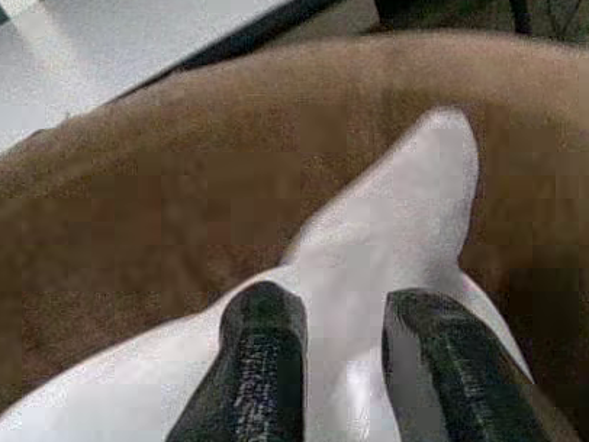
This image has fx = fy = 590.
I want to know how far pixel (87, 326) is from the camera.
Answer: 0.391 m.
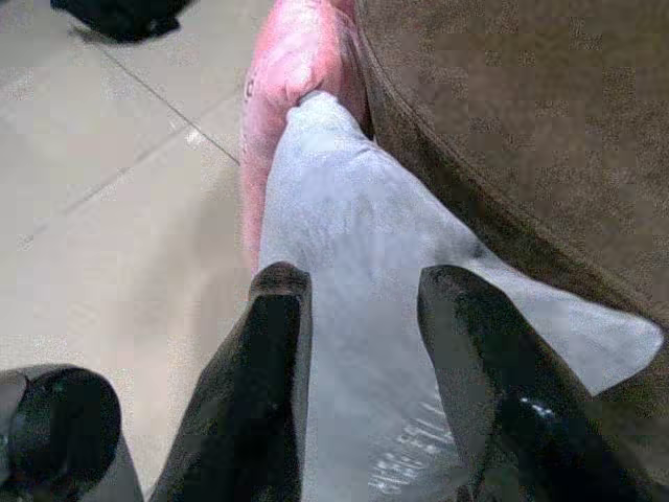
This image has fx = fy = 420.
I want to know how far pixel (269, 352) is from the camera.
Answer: 0.064 m.
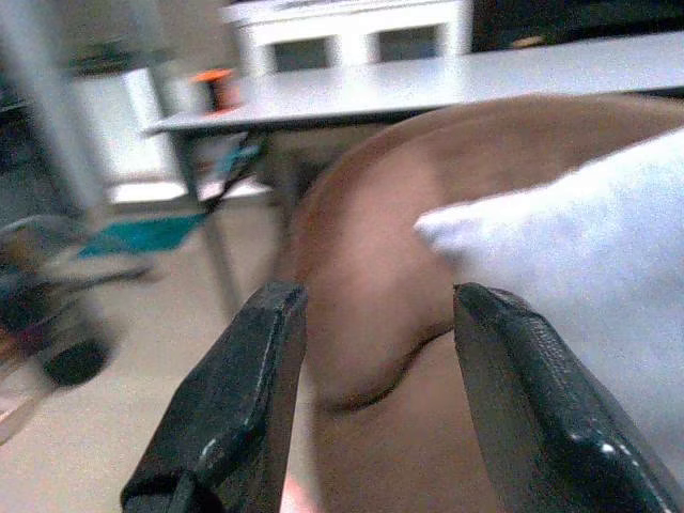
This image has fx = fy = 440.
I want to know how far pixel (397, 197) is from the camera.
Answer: 0.673 m.
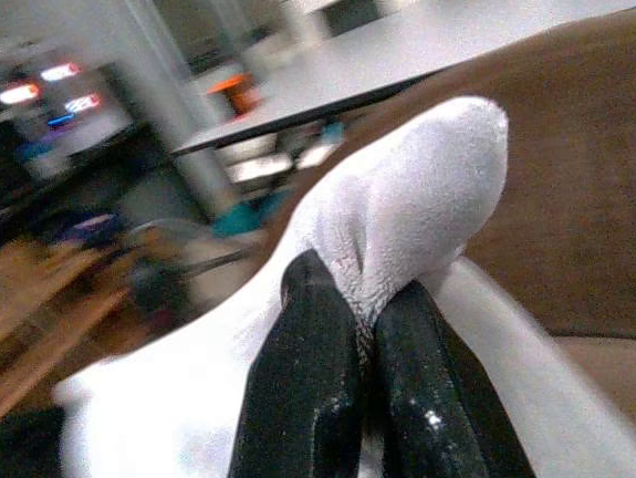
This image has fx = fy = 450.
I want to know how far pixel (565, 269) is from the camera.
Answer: 0.538 m.
